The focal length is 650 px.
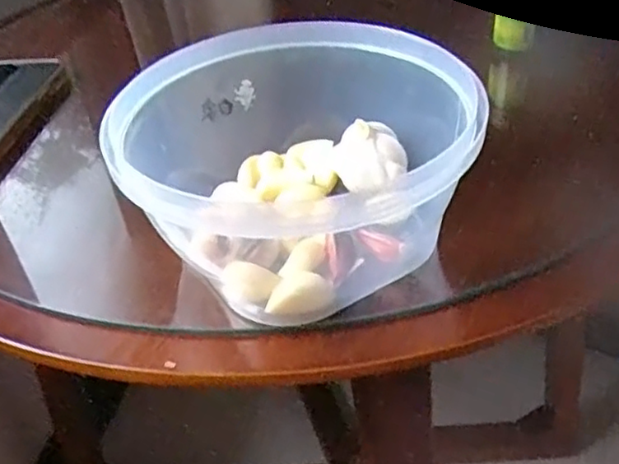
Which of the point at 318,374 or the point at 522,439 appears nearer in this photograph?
the point at 318,374

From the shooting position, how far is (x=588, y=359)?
829 mm

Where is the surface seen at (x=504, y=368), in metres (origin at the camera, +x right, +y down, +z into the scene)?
(0.246, 0.172, 0.823)

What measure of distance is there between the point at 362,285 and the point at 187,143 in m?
0.122

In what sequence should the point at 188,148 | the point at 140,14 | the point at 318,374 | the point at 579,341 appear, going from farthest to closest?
the point at 140,14 → the point at 579,341 → the point at 188,148 → the point at 318,374

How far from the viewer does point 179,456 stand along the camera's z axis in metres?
0.899

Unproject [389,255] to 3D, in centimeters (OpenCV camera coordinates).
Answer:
(3.6, 1.1, 29.2)

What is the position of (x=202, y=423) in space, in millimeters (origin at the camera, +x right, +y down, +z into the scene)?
(-150, 268, 912)

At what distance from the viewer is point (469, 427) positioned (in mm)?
833

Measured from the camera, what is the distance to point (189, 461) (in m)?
0.898

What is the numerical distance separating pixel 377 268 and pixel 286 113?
0.387 ft

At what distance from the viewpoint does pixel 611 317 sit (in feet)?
2.713

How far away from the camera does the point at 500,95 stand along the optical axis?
481mm

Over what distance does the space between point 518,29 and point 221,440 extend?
68.3 centimetres

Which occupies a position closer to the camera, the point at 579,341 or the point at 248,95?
the point at 248,95

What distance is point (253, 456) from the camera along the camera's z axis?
2.936ft

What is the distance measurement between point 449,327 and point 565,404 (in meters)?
0.649

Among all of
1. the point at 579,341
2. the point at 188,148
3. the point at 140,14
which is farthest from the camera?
the point at 140,14

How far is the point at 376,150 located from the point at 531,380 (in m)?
0.618

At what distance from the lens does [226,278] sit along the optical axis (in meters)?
0.285

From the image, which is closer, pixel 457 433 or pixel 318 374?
pixel 318 374

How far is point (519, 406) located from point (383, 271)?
0.624m

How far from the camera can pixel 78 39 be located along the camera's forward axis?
881mm
